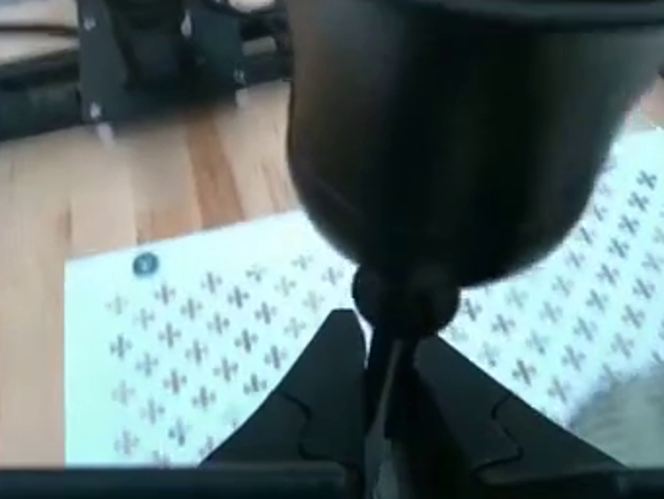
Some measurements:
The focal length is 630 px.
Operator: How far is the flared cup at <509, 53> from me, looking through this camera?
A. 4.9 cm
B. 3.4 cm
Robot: A
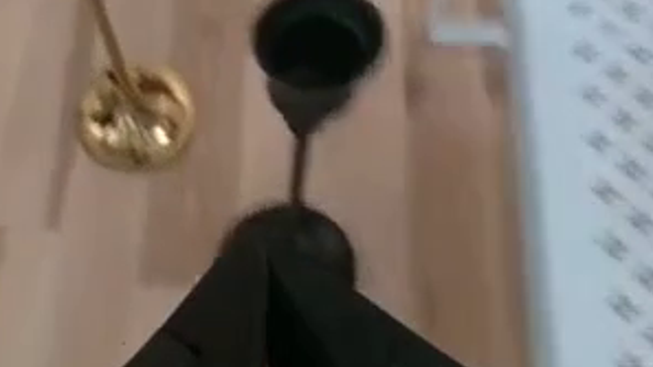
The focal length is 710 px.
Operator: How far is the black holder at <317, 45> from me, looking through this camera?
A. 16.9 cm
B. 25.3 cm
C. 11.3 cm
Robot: A
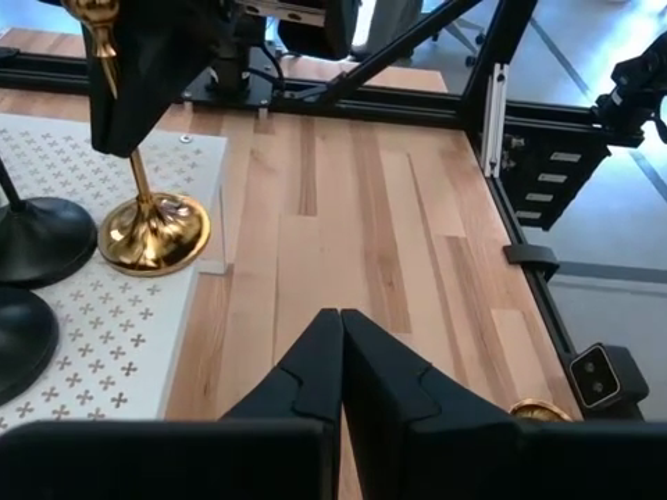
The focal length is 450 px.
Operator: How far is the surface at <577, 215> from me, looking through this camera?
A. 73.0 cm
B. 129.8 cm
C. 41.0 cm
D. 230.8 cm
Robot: D
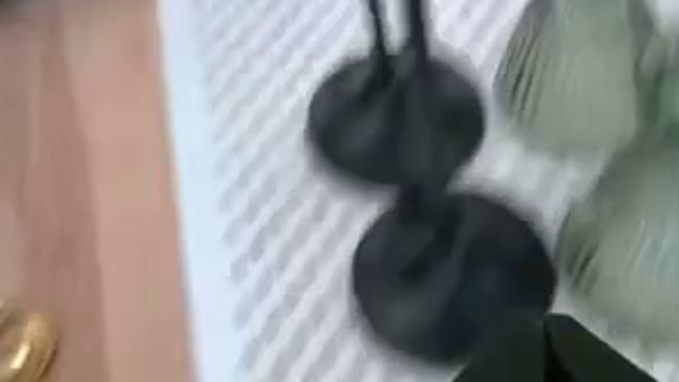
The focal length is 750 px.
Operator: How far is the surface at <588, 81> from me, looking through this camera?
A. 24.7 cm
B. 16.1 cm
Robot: A
